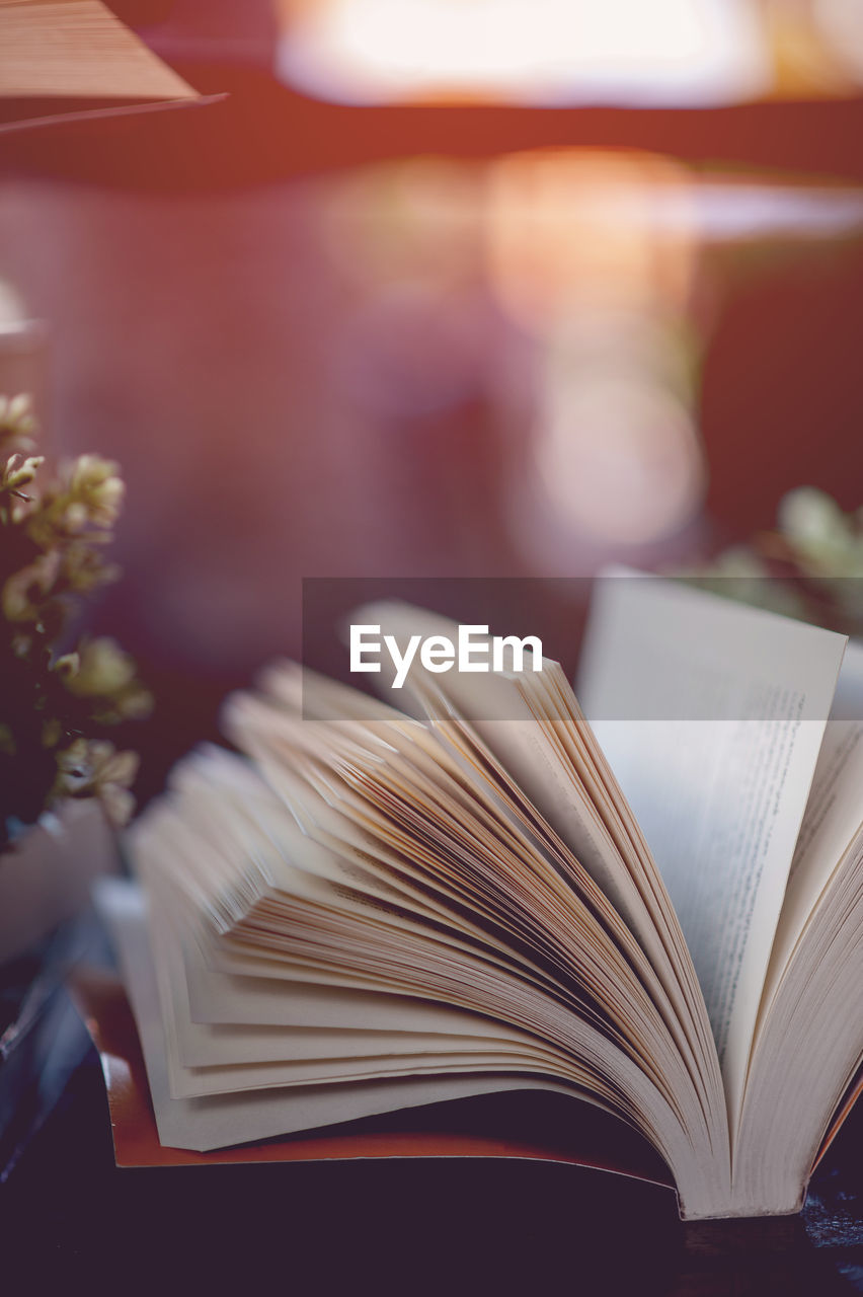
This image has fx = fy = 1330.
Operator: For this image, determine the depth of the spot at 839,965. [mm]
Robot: approx. 280 mm
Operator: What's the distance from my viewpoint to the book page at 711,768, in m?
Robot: approx. 0.33 m
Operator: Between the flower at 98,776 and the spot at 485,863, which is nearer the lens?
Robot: the spot at 485,863
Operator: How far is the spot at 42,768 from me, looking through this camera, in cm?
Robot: approx. 31 cm
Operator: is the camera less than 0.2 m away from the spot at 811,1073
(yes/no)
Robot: no
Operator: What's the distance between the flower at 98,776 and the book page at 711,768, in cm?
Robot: approx. 15 cm
